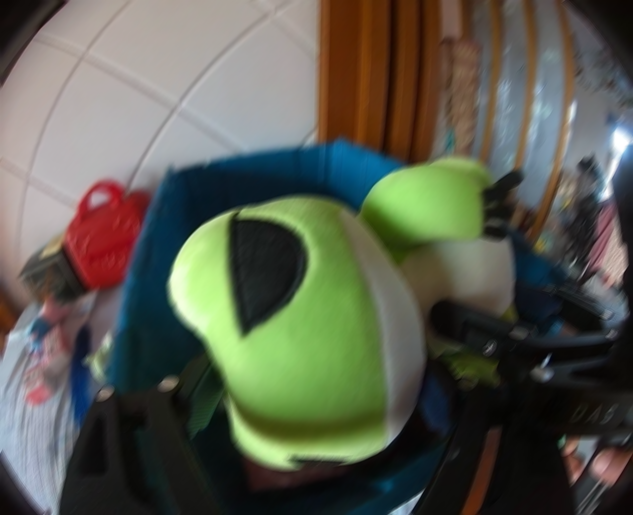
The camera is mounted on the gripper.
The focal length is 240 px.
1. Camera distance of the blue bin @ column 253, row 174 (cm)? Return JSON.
{"value_cm": 48.7}
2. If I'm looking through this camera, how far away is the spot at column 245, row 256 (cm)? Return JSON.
{"value_cm": 7.8}
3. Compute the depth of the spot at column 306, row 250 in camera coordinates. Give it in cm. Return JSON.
{"value_cm": 7.6}
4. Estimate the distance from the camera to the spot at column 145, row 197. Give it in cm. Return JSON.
{"value_cm": 50.8}
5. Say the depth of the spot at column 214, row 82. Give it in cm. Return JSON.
{"value_cm": 50.1}
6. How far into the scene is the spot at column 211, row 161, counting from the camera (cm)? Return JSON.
{"value_cm": 43.5}
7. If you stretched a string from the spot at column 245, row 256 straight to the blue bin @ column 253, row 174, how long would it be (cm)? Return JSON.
{"value_cm": 46.7}
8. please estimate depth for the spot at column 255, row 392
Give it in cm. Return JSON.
{"value_cm": 7.0}
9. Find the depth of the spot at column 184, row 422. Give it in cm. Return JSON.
{"value_cm": 5.8}
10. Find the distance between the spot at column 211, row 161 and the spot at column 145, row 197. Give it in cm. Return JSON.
{"value_cm": 24.8}
